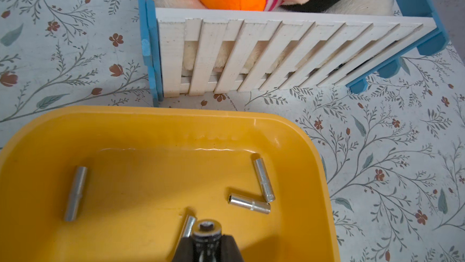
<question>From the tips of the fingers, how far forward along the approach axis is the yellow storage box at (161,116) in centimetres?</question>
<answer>About 7.1 cm</answer>
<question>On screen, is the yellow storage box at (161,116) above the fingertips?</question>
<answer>Yes</answer>
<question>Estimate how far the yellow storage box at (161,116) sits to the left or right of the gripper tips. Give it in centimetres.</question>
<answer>Left by 3.8 cm</answer>
